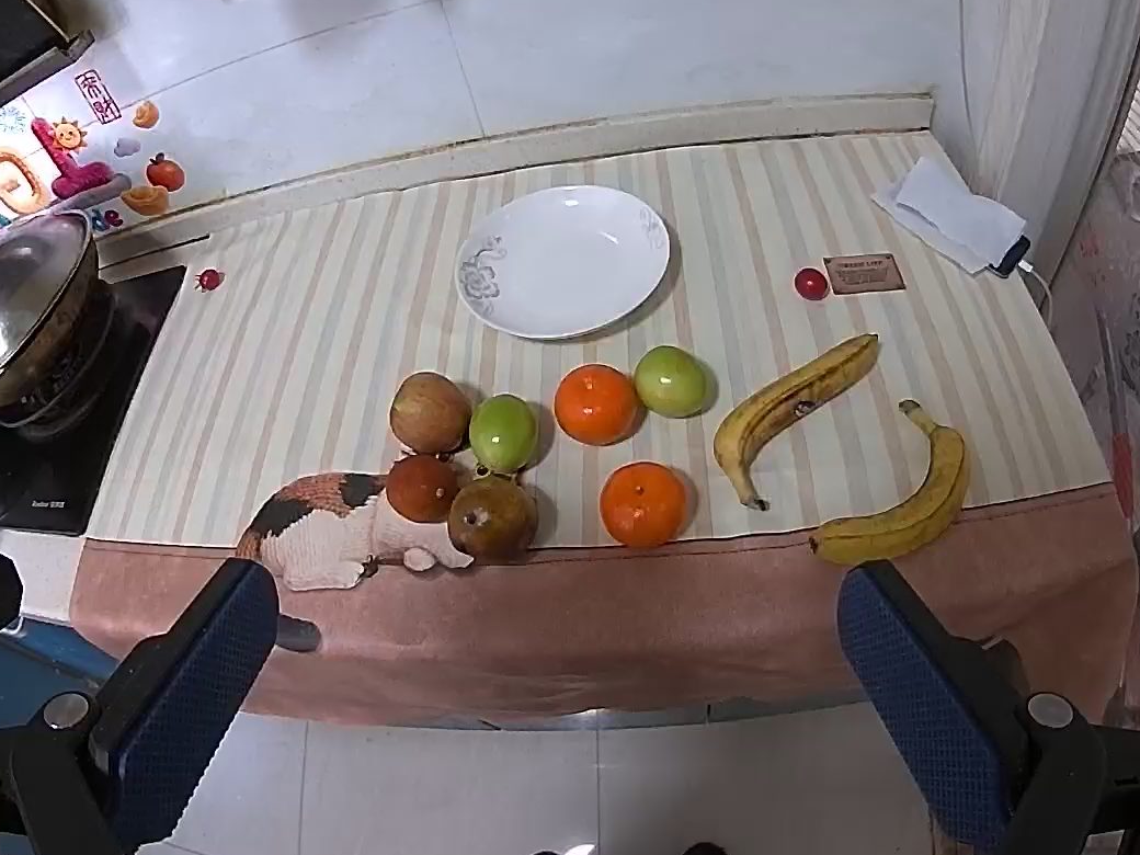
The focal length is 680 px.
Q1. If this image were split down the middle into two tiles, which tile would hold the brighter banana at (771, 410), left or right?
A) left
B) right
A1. B) right

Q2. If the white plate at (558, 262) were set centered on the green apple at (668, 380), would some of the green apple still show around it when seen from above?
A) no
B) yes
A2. A) no

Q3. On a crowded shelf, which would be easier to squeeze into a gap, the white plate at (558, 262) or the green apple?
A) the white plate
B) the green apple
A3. B) the green apple

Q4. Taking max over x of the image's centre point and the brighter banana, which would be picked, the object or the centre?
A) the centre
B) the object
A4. B) the object

